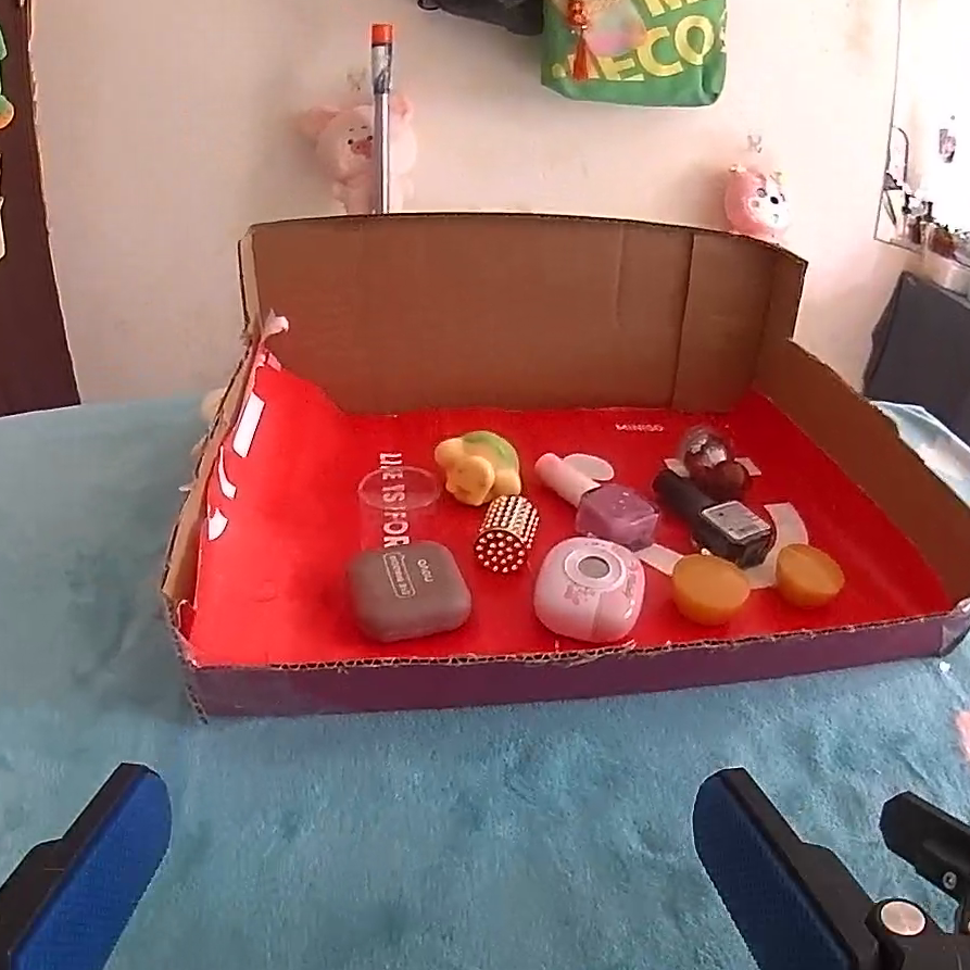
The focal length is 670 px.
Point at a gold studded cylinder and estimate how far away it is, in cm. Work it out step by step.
Position in the image: (503, 534)
Endpoints: (494, 572), (520, 494)
Span in pixels = sqrt((520 - 494)^2 + (572 - 494)^2) = 82 px
True span: about 4.0 cm
Distance from the camera = focal length * true span / span in pixels = 670 * 4.0 / 82 = 32.7 cm
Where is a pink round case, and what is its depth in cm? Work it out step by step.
Position in the image: (589, 588)
Endpoints: (535, 580), (643, 601)
Span in pixels = sqrt((643 - 535)^2 + (601 - 580)^2) = 110 px
True span: about 4.6 cm
Distance from the camera = focal length * true span / span in pixels = 670 * 4.6 / 110 = 28.0 cm
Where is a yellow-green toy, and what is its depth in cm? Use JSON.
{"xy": [480, 464], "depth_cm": 32.8}
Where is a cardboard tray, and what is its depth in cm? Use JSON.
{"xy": [715, 670], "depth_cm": 24.7}
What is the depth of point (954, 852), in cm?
12.2
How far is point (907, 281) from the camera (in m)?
1.080
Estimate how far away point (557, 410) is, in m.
0.446
